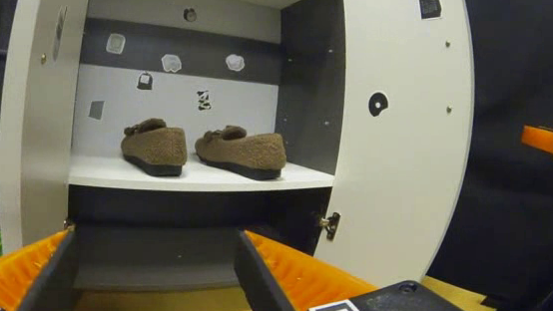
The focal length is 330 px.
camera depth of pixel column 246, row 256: 144 millimeters
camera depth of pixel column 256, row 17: 702 millimeters
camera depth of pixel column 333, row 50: 584 millimeters
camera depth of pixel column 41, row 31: 132 millimeters
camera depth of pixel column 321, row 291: 109 millimeters
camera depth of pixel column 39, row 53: 136 millimeters
